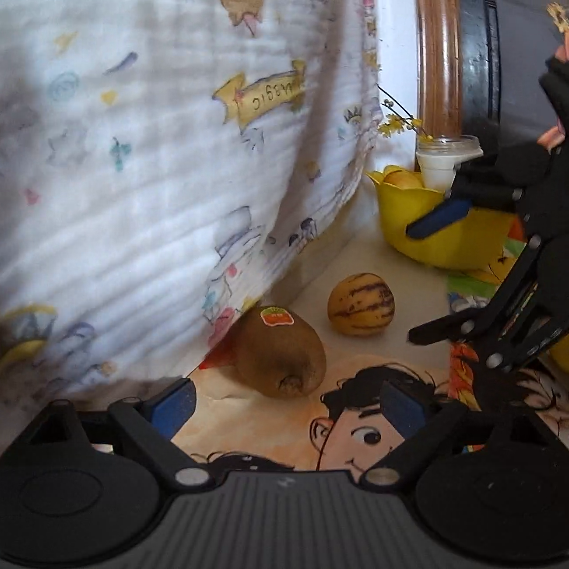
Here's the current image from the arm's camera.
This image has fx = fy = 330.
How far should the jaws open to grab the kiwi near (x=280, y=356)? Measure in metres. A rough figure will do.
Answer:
0.05
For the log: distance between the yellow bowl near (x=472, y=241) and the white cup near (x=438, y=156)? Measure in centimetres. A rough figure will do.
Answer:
10
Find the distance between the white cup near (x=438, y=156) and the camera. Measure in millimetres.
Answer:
302
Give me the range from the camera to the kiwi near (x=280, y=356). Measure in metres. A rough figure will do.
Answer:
0.18
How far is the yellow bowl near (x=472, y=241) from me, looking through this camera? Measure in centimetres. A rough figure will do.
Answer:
31
